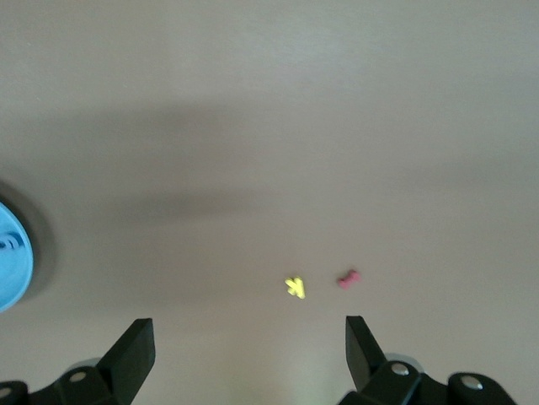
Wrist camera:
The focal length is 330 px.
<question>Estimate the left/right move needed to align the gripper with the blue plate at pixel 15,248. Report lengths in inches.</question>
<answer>12.7 in to the left</answer>
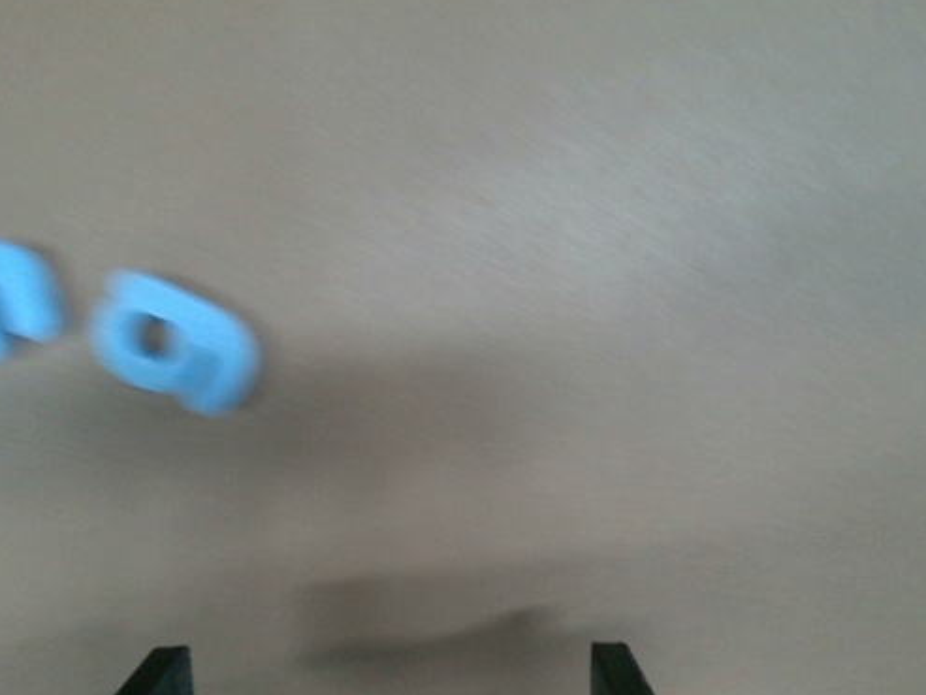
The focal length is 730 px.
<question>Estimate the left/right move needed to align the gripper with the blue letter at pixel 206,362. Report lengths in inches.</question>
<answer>1.6 in to the left</answer>
